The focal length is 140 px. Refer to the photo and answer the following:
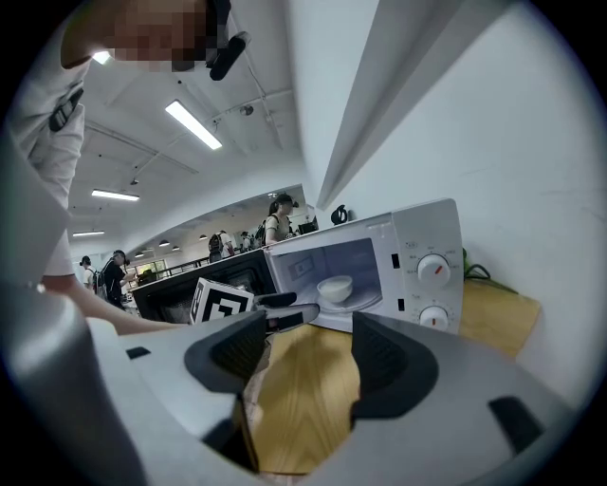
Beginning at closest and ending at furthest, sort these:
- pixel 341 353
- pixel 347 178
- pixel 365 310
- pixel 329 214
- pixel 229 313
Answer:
1. pixel 229 313
2. pixel 341 353
3. pixel 365 310
4. pixel 347 178
5. pixel 329 214

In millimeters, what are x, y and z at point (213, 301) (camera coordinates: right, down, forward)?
(-112, 73, 150)

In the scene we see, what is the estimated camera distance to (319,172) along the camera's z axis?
1.68 metres

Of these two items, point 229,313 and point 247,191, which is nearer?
point 229,313

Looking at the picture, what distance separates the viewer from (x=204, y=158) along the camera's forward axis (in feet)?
9.68

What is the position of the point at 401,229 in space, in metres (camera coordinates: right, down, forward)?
(0.122, -0.016, 0.162)

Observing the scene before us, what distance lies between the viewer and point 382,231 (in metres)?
0.20

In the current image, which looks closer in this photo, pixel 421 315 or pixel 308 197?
pixel 421 315

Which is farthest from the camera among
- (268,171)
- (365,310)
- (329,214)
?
(268,171)

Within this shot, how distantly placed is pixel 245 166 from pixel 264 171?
0.56 metres

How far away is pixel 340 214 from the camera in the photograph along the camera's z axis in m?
1.41

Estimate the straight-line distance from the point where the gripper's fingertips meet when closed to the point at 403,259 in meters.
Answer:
0.15

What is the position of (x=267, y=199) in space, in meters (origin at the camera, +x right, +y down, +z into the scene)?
(-1.244, -1.370, 4.511)

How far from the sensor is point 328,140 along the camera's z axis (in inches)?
35.50

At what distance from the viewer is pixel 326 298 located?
0.37 meters

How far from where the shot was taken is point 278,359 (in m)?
0.28

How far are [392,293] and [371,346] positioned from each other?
0.18m

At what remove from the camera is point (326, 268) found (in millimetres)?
615

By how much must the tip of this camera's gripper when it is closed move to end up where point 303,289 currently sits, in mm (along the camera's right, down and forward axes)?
(-3, 118, 384)

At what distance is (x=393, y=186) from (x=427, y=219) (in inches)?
24.74

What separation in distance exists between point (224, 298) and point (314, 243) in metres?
0.19

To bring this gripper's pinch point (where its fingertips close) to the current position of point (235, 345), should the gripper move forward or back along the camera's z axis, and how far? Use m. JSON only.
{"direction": "back", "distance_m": 0.052}

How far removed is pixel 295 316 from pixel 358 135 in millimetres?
995

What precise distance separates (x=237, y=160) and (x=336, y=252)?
4.07 metres

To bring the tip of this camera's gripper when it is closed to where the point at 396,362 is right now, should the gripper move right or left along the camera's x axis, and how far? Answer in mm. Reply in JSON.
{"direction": "right", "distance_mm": 49}

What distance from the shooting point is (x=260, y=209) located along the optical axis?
4.54 meters
